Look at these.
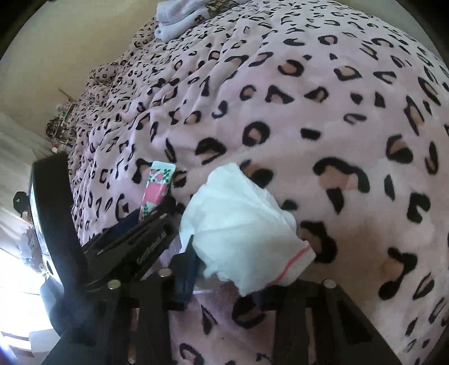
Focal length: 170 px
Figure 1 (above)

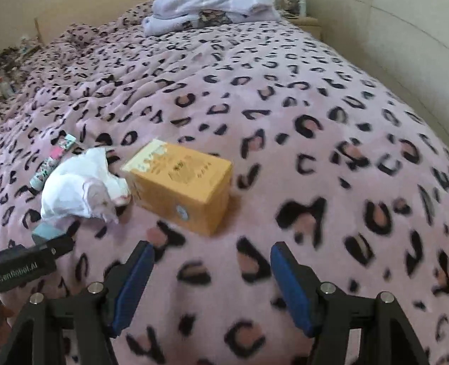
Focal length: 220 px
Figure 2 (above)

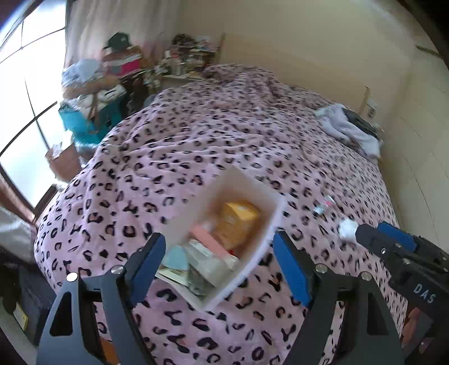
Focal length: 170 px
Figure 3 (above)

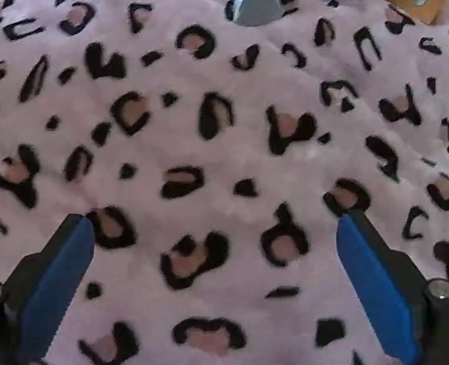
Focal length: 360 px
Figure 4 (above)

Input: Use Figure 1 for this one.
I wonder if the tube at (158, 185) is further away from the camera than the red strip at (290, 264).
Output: Yes.
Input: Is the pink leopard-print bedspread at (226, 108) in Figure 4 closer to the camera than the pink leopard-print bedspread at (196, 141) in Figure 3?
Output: Yes.
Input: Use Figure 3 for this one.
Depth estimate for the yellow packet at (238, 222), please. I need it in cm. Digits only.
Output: 28.4
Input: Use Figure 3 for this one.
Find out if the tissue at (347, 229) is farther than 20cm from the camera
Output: Yes.
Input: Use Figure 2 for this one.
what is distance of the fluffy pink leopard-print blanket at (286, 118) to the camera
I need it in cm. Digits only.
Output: 24.2
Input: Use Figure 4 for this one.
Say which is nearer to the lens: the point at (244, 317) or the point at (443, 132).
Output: point at (244, 317)
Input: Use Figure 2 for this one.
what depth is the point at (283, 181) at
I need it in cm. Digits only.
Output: 19.3
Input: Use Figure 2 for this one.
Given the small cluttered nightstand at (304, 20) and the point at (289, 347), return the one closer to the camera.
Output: point at (289, 347)
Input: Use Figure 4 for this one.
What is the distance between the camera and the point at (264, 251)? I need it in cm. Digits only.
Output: 22.7
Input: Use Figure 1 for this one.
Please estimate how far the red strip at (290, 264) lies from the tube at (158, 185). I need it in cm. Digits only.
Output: 15.4
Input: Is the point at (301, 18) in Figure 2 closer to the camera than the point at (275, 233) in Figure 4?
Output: No.
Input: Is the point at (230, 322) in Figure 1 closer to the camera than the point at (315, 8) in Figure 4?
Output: Yes.
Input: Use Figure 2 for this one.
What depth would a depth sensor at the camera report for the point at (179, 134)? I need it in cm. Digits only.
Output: 25.1
